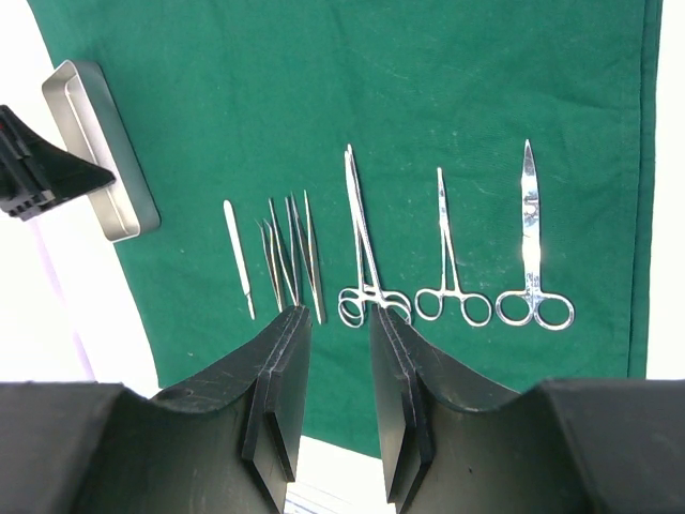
### To center the gripper on the cloth near (243, 96), go left or right?
Left

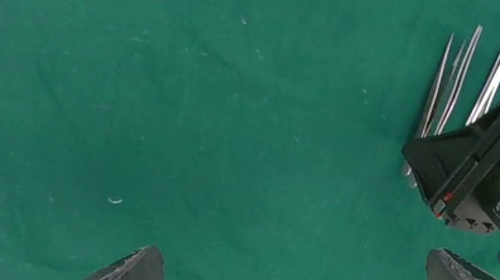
### To center the gripper on the cloth near (210, 105), go left or right?
Left

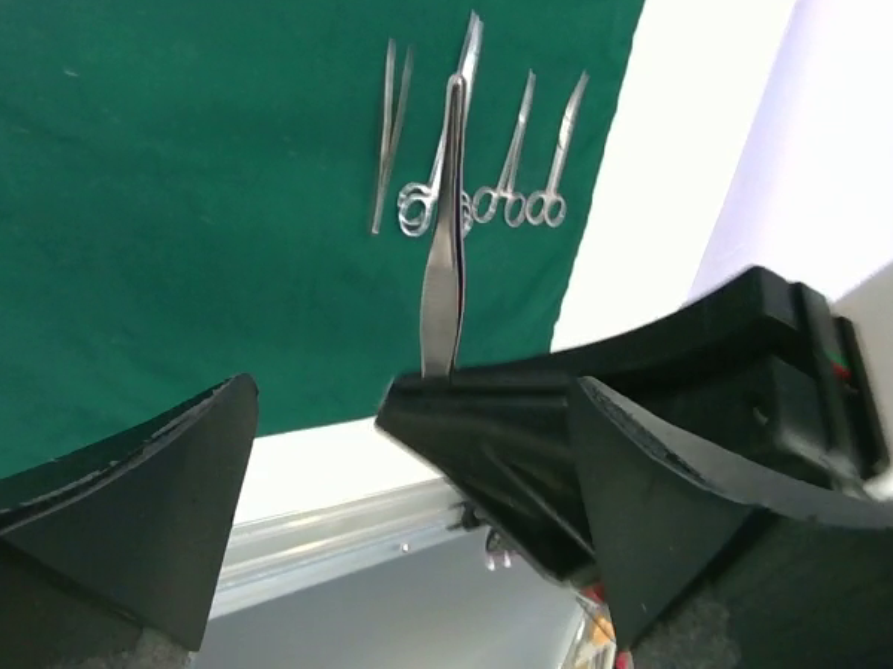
### To center the gripper on the cloth near (171, 115), go left or right?
Left

